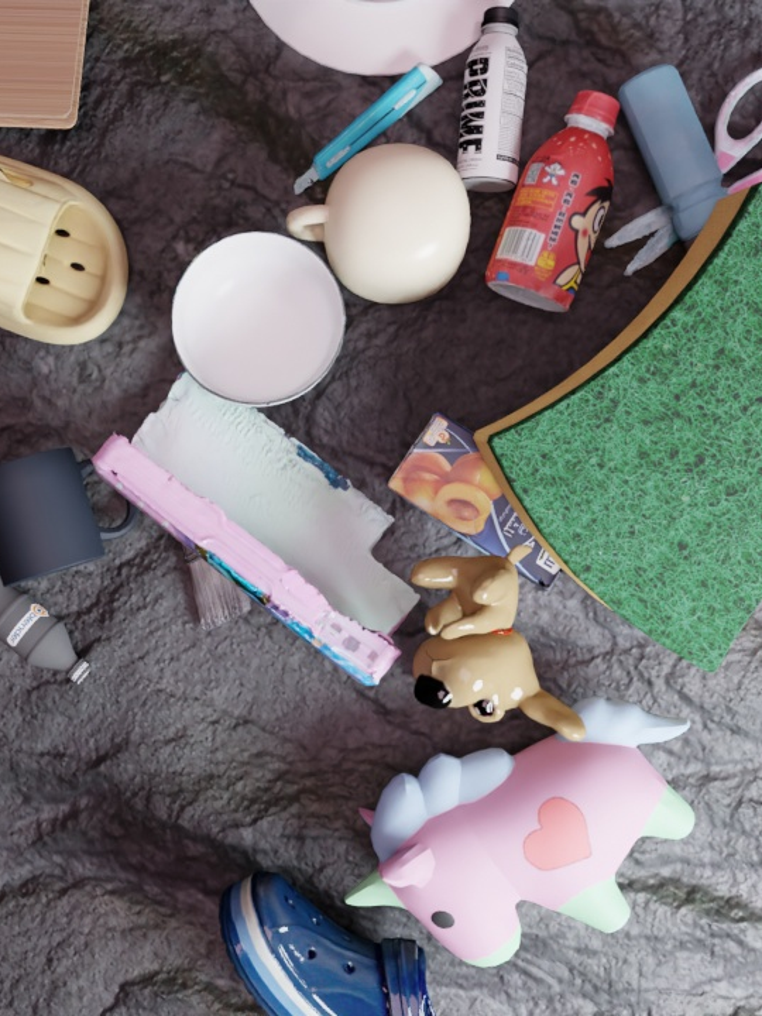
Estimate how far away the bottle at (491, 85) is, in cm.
85.8
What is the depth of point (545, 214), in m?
0.815
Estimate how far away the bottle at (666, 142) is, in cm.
84.0
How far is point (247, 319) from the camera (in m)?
0.829
